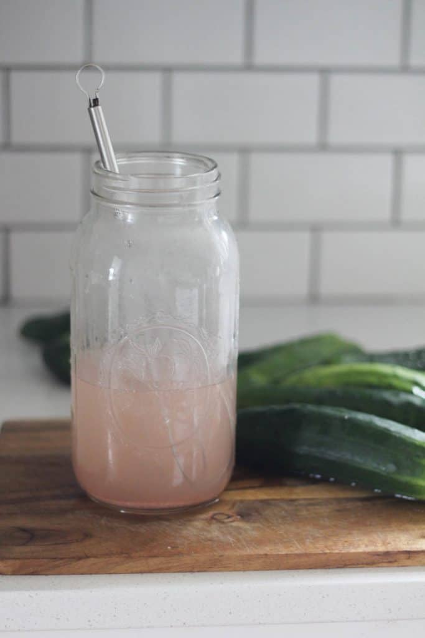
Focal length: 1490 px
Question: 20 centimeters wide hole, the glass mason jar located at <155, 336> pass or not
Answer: Yes.

